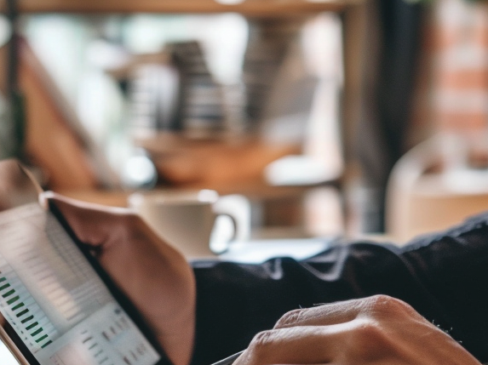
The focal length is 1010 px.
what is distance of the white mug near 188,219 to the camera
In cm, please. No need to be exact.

94 centimetres

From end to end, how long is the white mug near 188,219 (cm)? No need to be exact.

12 centimetres

